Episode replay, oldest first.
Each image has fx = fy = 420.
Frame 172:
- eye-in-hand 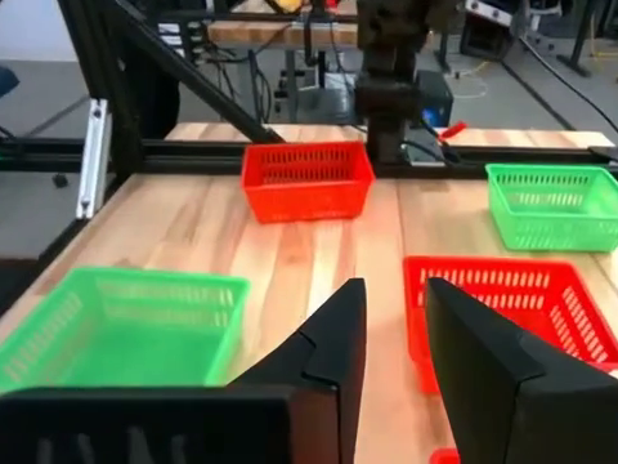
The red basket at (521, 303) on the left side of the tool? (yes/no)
no
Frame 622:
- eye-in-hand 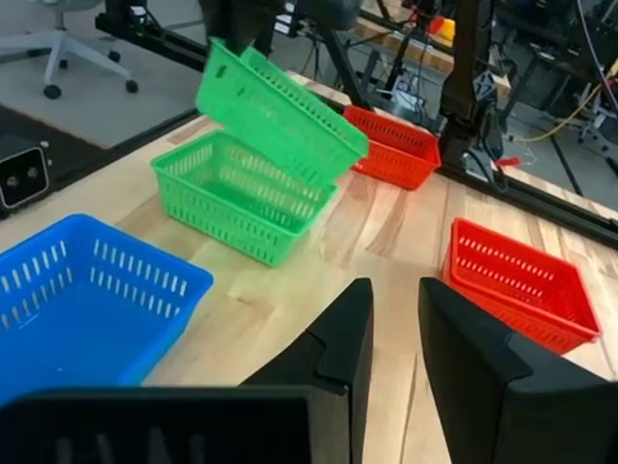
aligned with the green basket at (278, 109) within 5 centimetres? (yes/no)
no
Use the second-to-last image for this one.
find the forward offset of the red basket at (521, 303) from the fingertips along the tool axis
24.9 centimetres in the pointing direction.
